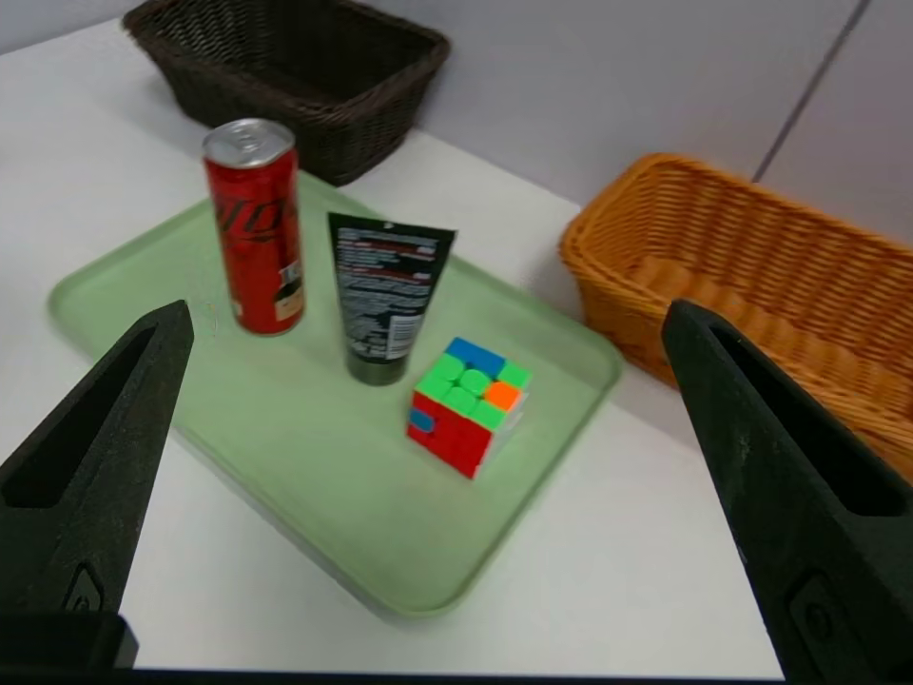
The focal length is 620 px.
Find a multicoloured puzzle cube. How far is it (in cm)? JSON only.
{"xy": [470, 393], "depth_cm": 37.3}
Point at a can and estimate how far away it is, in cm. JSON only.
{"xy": [250, 160], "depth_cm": 36.5}
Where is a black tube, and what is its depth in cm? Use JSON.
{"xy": [390, 255], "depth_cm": 37.3}
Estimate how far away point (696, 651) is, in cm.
33.7
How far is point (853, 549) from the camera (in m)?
0.068
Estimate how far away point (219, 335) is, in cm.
46.7
